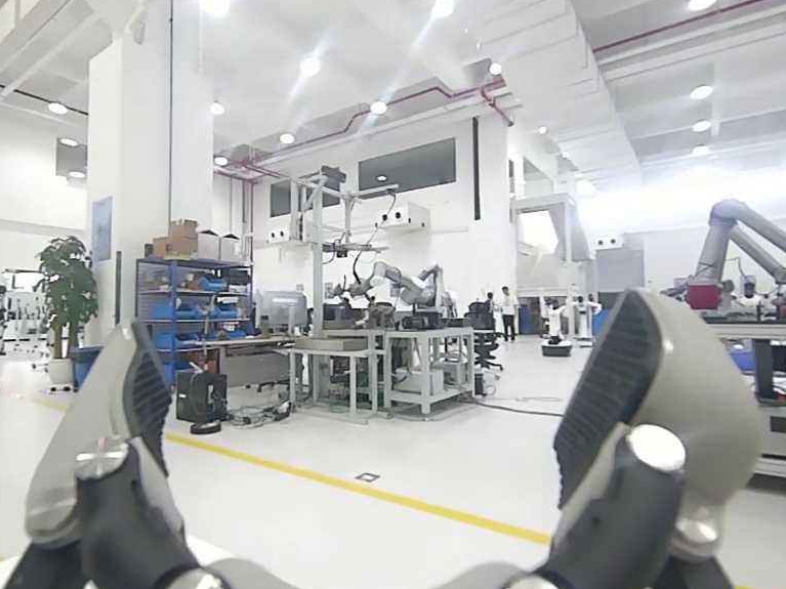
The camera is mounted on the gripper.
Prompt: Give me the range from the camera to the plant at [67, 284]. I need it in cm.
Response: roughly 498.9 centimetres

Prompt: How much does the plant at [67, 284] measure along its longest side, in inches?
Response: roughly 45.6 inches

